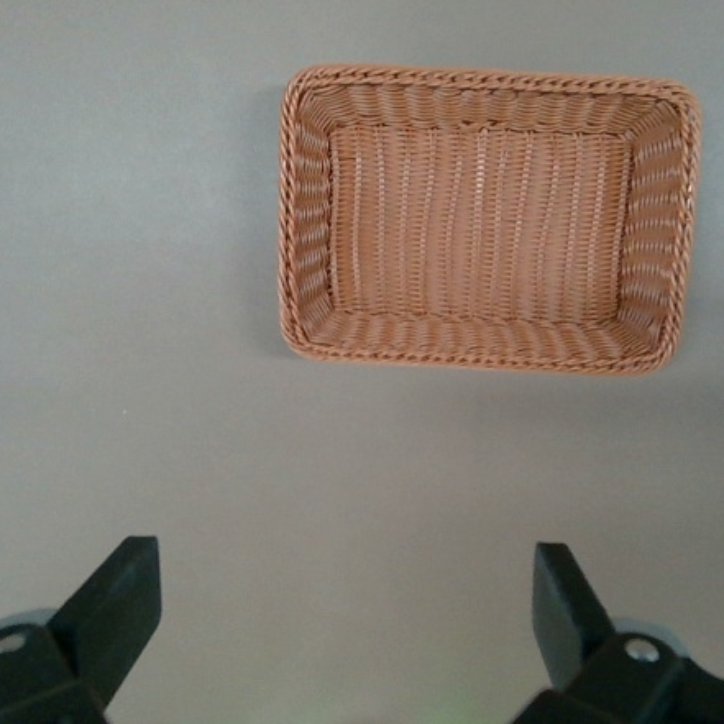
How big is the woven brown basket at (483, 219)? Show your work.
Physical size: about 34.1 cm
Edges: (281, 208), (691, 229)
Size in pixels = sqrt((691 - 281)^2 + (229 - 208)^2) = 411 px
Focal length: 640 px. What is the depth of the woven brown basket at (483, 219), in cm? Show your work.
Depth = focal length * physical size / size in pixels = 640 * 34.1 / 411 = 53.1 cm
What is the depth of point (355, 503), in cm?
64.0
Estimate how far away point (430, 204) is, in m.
0.588
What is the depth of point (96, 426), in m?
0.631
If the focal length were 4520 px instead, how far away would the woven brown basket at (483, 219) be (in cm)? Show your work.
Depth = focal length * physical size / size in pixels = 4520 * 34.1 / 411 = 375.0 cm
